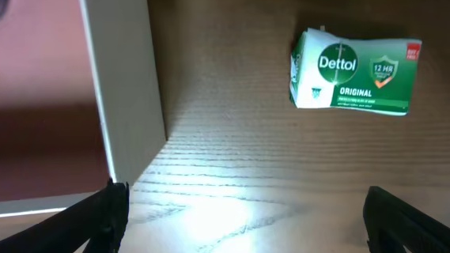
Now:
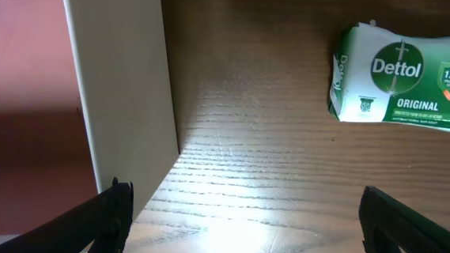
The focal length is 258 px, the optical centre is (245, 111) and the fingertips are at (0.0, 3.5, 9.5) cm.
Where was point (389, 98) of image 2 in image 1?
[333, 87]
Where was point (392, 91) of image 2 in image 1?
[335, 81]
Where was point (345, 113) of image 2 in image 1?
[300, 100]
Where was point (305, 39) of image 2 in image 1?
[269, 42]
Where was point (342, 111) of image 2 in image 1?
[297, 99]
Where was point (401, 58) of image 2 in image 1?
[340, 56]
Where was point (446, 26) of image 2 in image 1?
[379, 30]
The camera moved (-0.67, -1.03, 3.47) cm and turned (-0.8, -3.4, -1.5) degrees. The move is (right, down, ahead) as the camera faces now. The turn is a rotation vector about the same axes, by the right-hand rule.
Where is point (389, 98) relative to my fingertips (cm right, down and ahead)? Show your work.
Same point in image 1: (333, 87)
Lens distortion: small
Without the rotation = (333, 87) rotated by (0.8, 3.4, 1.5) degrees = (351, 85)
Disparity in x = 351 - 389 = -38 px
Pixels from centre = 351 - 245 = 106 px
Depth = (focal length · move right - pixels from centre · move ahead) / disparity = (258 · (-0.67) - 106 · 3.47) / (-38) = (-172.86 - 367.82) / (-38) = -540.68 / (-38) = 14.2 cm
Right of the camera = (x - centre x) · depth / focal length = (389 - 245) · 14.2 / 258 = 7.9 cm
Down from the camera = (y - centre y) · depth / focal length = (98 - 111) · 14.2 / 258 = -0.7 cm
From the fingertips = (right, down, depth) - fingertips = (7.9, -0.7, 14.2) - (0.0, 3.5, 9.5) = (7.9, -4.2, 4.7) cm
Would the fingertips close on that exact spot? no
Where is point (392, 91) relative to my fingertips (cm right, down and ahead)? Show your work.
Same point in image 1: (335, 81)
Lens distortion: small
Without the rotation = (335, 81) rotated by (0.8, 3.4, 1.5) degrees = (354, 79)
Disparity in x = 354 - 392 = -38 px
Pixels from centre = 354 - 245 = 109 px
Depth = (focal length · move right - pixels from centre · move ahead) / disparity = (258 · (-0.67) - 109 · 3.47) / (-38) = (-172.86 - 378.23) / (-38) = -551.09 / (-38) = 14.5 cm
Right of the camera ≈ 8.4 cm
Down from the camera ≈ -1.2 cm
From the fingertips = (right, down, depth) - fingertips = (8.4, -1.2, 14.5) - (0.0, 3.5, 9.5) = (8.4, -4.7, 5.0) cm
Would the fingertips close on that exact spot? no
